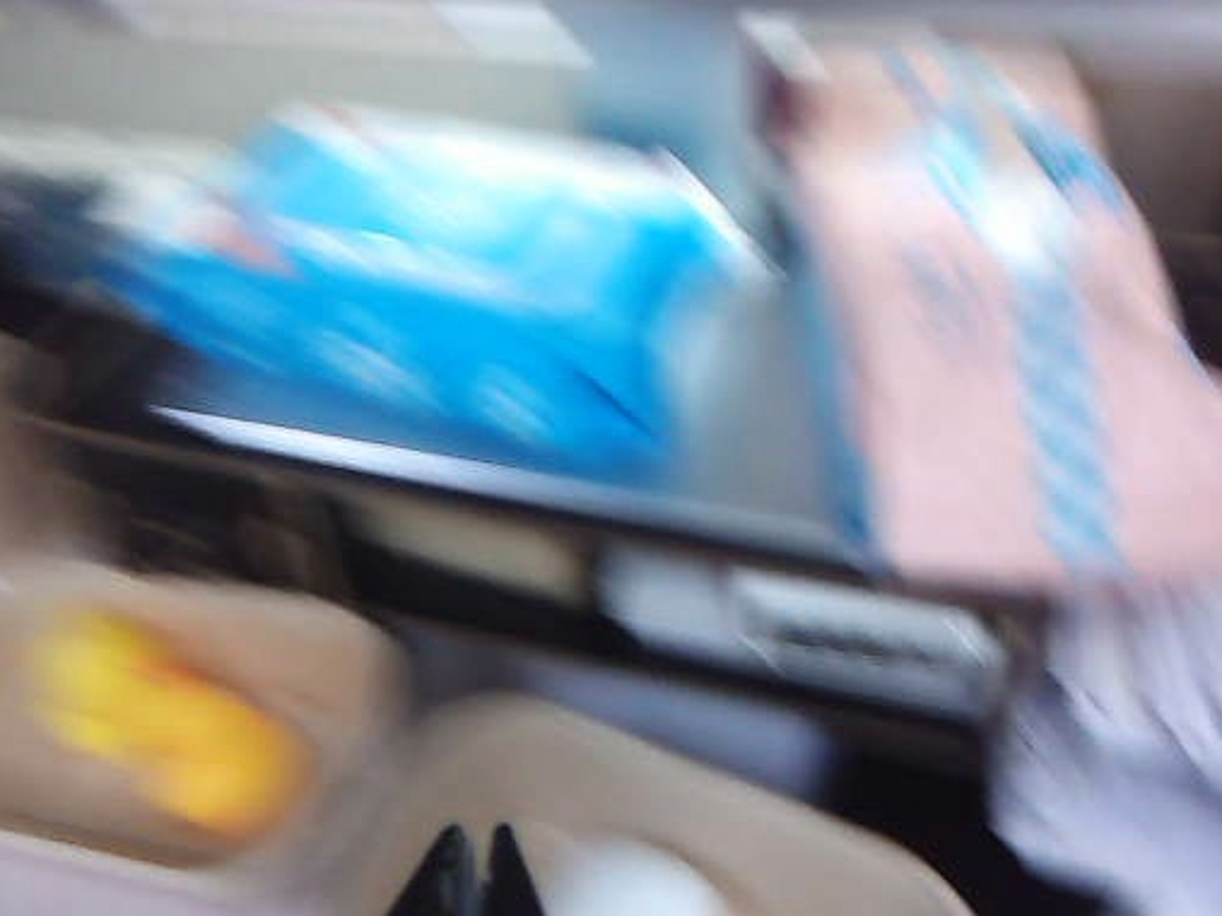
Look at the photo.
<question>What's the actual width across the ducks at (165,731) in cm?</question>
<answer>4.9 centimeters</answer>
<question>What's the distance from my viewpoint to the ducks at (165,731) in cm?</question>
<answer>38.7 centimeters</answer>
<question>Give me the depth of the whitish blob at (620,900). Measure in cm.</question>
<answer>37.2 centimeters</answer>
